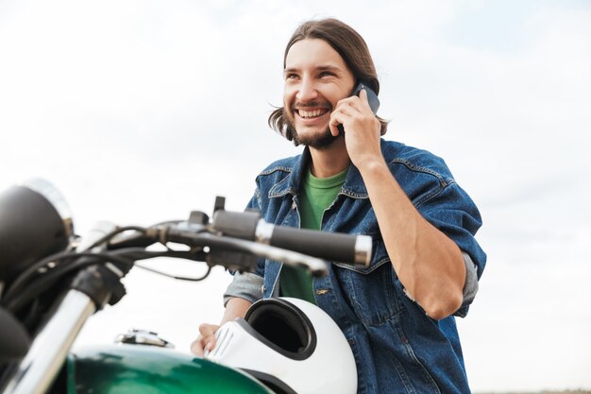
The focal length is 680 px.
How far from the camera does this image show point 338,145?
2.99 meters

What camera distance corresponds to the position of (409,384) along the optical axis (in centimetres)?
248

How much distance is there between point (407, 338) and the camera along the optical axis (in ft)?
8.20

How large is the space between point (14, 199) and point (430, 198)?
180 centimetres

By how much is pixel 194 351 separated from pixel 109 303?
1009 mm

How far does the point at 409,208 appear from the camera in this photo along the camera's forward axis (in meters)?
2.33

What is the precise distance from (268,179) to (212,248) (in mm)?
2123

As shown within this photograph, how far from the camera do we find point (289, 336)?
6.83 ft

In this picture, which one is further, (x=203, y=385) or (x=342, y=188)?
(x=342, y=188)

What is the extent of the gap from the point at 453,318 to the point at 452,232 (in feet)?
1.67

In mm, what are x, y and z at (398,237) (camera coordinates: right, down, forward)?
(350, 137, 2291)

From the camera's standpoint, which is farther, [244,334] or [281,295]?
[281,295]

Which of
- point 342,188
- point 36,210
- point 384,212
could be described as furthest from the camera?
point 342,188

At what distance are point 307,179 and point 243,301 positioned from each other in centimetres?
63

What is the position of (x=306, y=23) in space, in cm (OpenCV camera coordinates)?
(6, -89, 347)

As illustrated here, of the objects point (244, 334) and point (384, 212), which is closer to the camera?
point (244, 334)

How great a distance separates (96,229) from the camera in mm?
1250

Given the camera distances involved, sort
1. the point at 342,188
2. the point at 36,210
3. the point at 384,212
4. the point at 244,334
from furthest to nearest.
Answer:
the point at 342,188 → the point at 384,212 → the point at 244,334 → the point at 36,210

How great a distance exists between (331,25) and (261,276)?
1300 millimetres

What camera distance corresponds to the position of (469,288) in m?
2.48

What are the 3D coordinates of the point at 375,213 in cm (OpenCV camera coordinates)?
(29, 6, 243)

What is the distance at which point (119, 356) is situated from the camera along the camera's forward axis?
132cm

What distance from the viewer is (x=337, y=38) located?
10.8 feet
